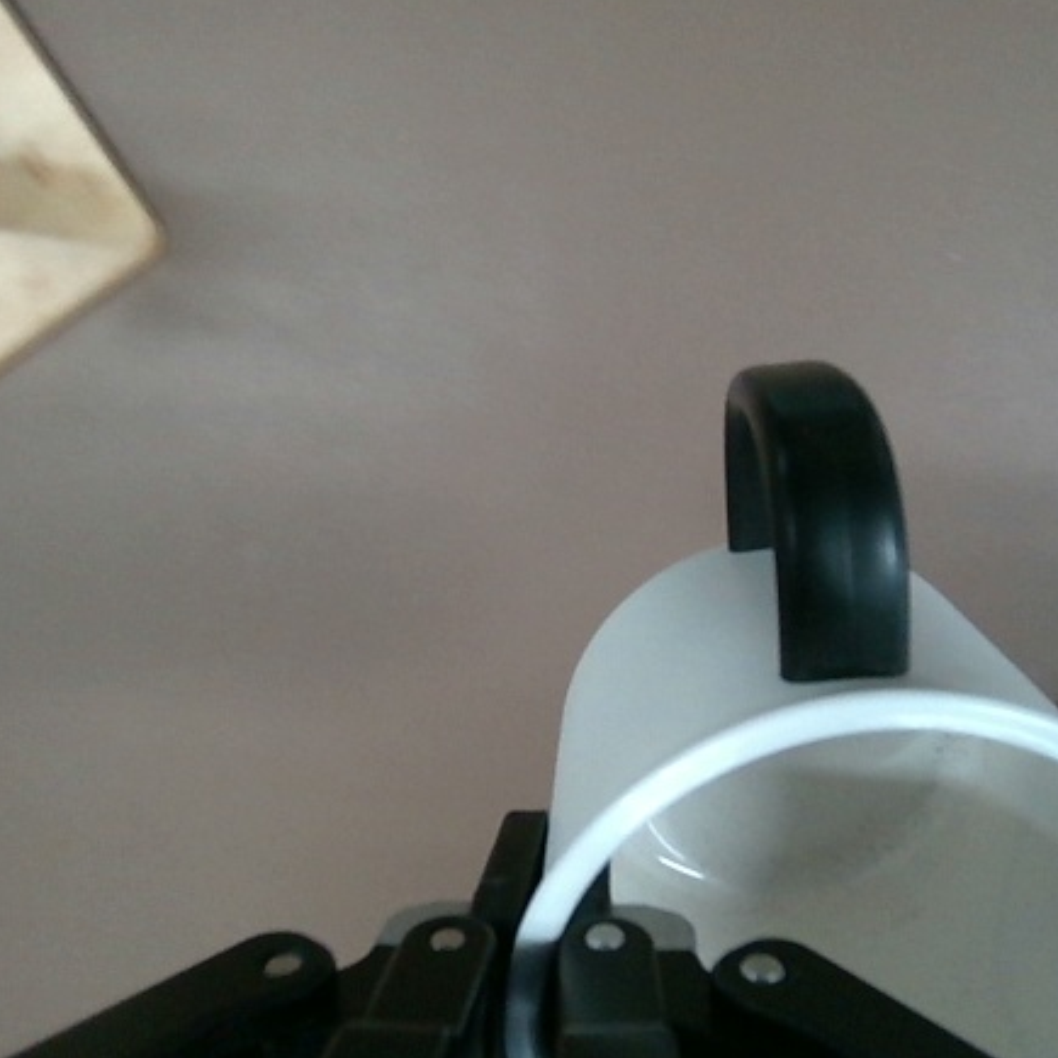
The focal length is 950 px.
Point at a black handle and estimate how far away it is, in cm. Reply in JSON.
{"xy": [811, 465], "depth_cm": 11.7}
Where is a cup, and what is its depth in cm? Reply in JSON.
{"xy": [903, 813], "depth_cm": 19.4}
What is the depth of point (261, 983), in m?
0.107
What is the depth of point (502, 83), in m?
0.437
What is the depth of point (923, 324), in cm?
44.9
